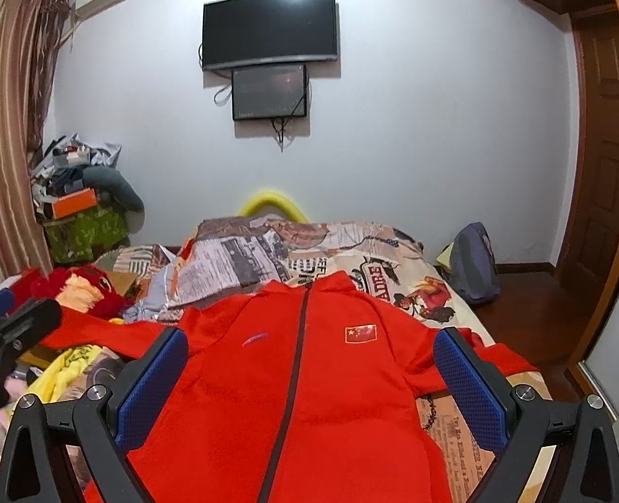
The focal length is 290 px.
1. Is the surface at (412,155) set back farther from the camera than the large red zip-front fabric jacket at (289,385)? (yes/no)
yes
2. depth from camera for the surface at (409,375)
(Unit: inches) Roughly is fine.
17
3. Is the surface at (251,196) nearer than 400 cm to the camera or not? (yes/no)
yes
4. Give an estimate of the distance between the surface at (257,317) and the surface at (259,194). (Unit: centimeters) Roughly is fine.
113
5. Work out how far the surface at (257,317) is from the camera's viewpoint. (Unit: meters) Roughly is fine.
0.60
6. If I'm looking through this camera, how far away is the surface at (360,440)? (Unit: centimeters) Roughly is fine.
30
